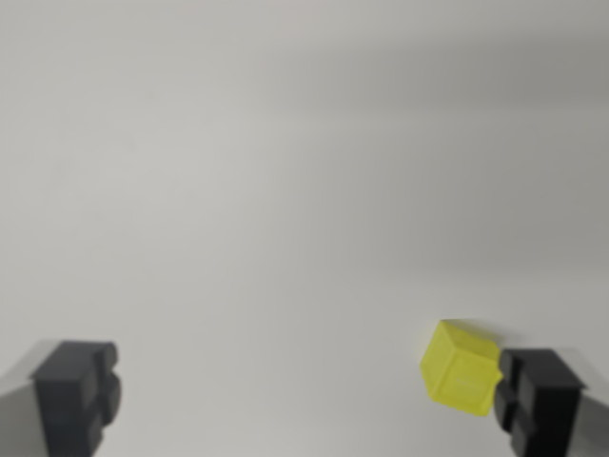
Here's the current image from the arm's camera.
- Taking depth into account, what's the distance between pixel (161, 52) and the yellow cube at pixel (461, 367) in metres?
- Estimated: 0.376 meters.
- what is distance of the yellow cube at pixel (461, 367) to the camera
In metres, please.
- I'd estimate 0.424 meters.
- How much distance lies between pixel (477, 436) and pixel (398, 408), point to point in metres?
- Roughly 0.088 meters.
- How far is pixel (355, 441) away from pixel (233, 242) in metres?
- Somewhere around 0.248 meters.
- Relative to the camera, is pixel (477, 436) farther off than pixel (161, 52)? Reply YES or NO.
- YES
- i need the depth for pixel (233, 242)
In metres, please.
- Around 0.457 meters.
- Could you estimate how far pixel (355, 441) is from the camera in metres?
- The depth is 0.510 meters.
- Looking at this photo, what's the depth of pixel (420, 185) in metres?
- It's roughly 0.437 meters from the lens.
